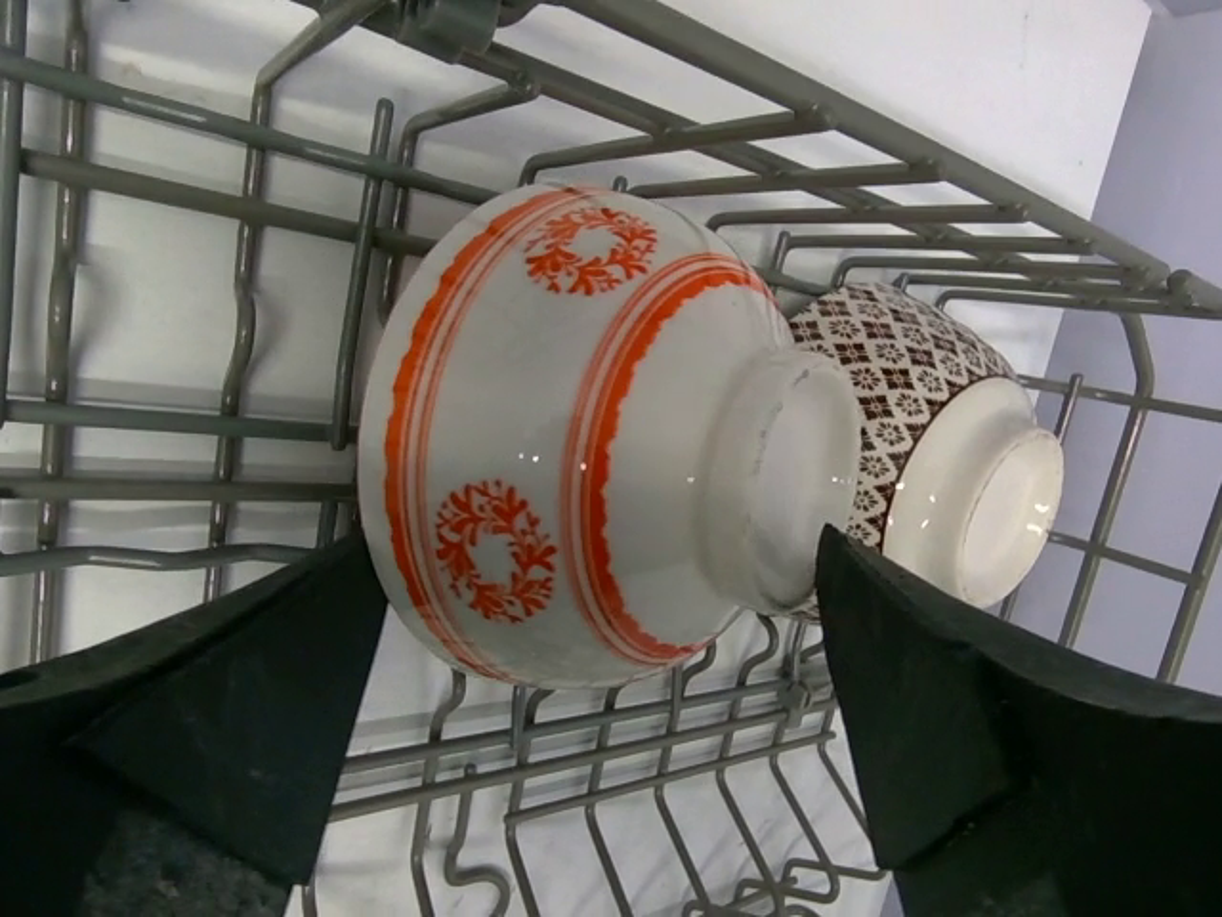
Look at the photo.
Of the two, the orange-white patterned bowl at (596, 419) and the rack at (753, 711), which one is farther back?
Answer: the rack
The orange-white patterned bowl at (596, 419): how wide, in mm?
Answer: approx. 89 mm
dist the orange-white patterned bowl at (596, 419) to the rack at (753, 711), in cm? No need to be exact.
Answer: approx. 20 cm
